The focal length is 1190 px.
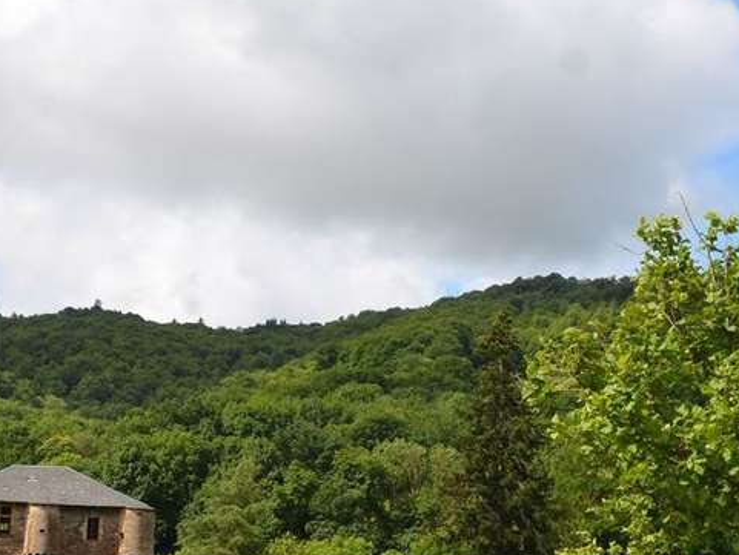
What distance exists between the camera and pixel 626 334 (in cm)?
730

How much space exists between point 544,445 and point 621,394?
48041 mm

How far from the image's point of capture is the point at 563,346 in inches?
299

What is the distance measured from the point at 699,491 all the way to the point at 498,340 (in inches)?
1718

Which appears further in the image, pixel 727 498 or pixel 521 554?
pixel 521 554

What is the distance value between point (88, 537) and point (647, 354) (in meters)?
47.3

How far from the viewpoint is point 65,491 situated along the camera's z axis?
51852mm

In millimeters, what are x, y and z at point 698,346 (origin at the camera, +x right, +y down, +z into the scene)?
(1990, 420, 7087)

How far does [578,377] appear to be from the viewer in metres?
7.55

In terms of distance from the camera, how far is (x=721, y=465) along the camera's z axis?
6.45 meters

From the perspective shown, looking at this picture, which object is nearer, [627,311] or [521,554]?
[627,311]

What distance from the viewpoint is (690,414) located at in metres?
6.48

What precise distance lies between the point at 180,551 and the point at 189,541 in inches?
34.9

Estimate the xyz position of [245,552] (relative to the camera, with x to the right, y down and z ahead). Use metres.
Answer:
(-7.24, 16.21, 70.80)

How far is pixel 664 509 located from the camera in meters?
7.29

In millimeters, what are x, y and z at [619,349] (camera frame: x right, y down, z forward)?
(1521, 439, 7133)

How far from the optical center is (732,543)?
7186 millimetres

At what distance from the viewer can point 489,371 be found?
49.8 m

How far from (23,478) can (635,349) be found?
158 ft

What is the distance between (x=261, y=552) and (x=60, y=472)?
22.3 meters
